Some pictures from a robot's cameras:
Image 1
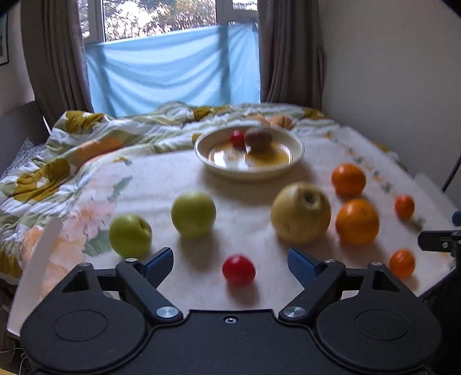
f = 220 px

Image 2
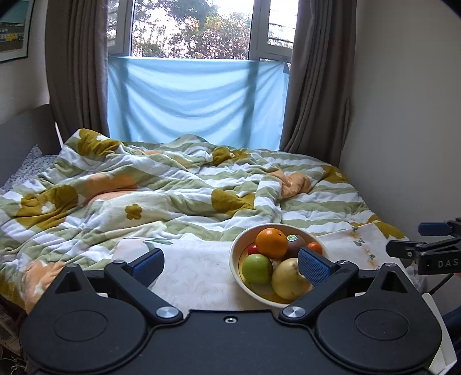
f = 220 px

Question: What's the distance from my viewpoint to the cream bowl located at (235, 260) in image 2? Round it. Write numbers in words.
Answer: Thirty-seven centimetres

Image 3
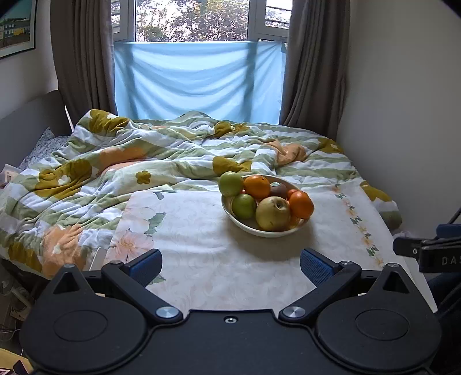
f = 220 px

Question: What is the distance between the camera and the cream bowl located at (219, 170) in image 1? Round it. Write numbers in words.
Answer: Thirty-one centimetres

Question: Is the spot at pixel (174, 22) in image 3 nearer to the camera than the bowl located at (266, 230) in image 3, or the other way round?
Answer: The bowl located at (266, 230) in image 3

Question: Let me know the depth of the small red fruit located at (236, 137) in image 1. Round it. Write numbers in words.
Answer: Forty centimetres

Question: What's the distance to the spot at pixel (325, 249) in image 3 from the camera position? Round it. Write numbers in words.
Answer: Thirty-nine centimetres

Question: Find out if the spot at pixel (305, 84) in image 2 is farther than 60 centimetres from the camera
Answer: Yes

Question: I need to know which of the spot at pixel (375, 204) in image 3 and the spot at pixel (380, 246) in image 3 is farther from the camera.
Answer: The spot at pixel (375, 204) in image 3

